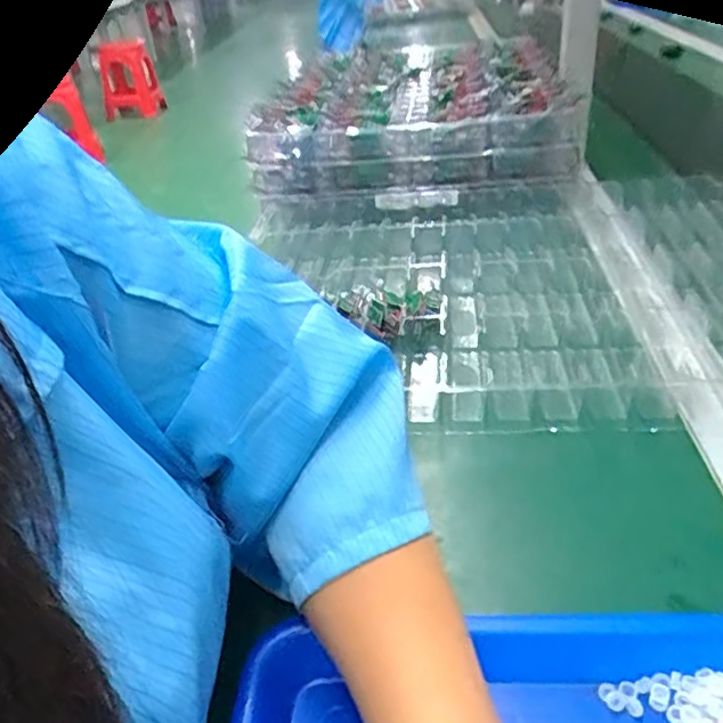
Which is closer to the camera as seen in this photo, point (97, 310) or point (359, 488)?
point (97, 310)

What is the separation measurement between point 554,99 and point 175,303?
687 mm

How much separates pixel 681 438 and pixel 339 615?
0.28m

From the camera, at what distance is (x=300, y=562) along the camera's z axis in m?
0.28

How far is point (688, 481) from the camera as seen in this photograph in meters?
0.40

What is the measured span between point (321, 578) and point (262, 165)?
2.119 feet

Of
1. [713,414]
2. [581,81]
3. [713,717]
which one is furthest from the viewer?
[581,81]

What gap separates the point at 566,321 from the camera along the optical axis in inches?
20.76

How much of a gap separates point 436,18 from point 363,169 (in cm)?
155.8

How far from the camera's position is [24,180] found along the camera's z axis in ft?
0.72

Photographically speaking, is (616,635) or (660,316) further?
(660,316)

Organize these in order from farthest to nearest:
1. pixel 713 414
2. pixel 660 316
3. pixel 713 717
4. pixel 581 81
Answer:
pixel 581 81 > pixel 660 316 > pixel 713 414 > pixel 713 717

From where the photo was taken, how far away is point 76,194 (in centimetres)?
24.2

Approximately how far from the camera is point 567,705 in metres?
0.28

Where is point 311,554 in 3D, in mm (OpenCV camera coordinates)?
(-21, 82, 272)

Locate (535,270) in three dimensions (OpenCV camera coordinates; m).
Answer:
(0.163, -0.085, 0.601)

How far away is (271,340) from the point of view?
279mm

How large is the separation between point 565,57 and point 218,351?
2.289ft

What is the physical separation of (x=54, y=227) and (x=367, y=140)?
0.62 meters

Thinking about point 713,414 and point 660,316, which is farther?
point 660,316

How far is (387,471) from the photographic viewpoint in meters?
0.28

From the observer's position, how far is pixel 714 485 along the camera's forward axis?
0.39 m

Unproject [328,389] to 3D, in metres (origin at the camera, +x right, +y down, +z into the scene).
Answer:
(-0.015, 0.012, 0.287)
